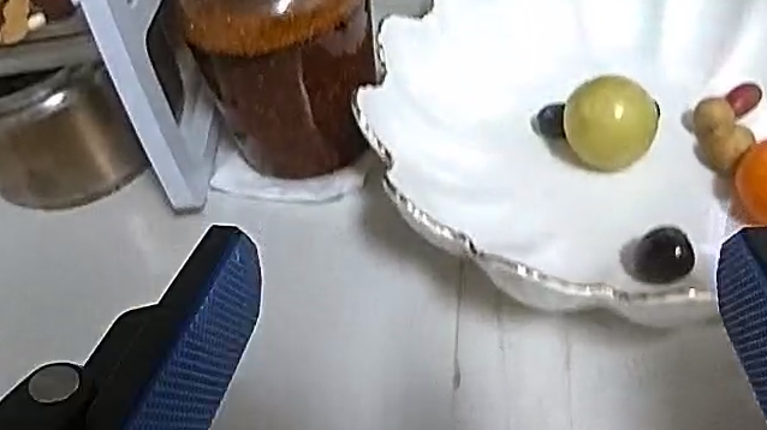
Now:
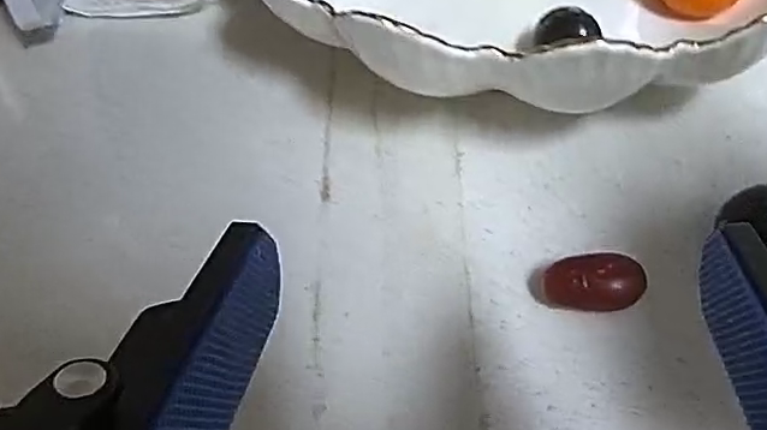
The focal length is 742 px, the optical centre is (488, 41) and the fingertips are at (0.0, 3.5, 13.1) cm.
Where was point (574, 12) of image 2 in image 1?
[670, 233]
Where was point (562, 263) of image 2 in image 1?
out of view
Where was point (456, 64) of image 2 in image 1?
[569, 294]
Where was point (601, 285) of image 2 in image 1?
out of view
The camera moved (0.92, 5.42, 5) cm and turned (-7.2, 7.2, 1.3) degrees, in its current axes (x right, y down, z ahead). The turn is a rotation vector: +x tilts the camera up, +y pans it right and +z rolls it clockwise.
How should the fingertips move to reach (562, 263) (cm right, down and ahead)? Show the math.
In image 1: out of view, so can't triangulate
Estimated depth ~ 22.2 cm
Right of the camera ~ 2.3 cm
Down from the camera ~ 6.9 cm
From the fingertips = (right, down, depth) - fingertips = (2.3, 6.9, 22.2) - (0.0, 3.5, 13.1) = (2.3, 3.4, 9.1) cm
If I closed now, would that point be between the fingertips? no
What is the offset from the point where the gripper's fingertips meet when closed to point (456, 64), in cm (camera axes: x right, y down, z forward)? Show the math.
In image 1: (569, 294)
Lens distortion: too large to triangulate
Estimated depth ~ 22.5 cm
Right of the camera = (x - centre x) * depth / focal length = (456 - 488) * 22.5 / 742 = -1.0 cm
Down from the camera = (y - centre y) * depth / focal length = (64 - 41) * 22.5 / 742 = 0.7 cm
From the fingertips = (right, down, depth) - fingertips = (-1.0, 0.7, 22.5) - (0.0, 3.5, 13.1) = (-1.0, -2.8, 9.4) cm
If I closed now, would that point be between the fingertips? no
